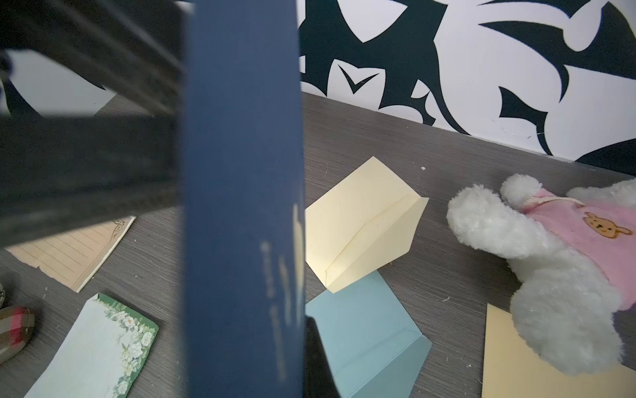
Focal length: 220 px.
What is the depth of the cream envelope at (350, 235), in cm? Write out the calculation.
Real size: about 21.7 cm
Opposite edges: (310, 267), (411, 187)
Apparent size = sqrt((411 - 310)^2 + (267 - 187)^2) = 129 px
Distance from the camera = focal length * real size / apparent size = 220 * 21.7 / 129 = 37.0 cm
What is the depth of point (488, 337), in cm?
28.4
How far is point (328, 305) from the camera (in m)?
0.310
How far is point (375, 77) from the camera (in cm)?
45.1
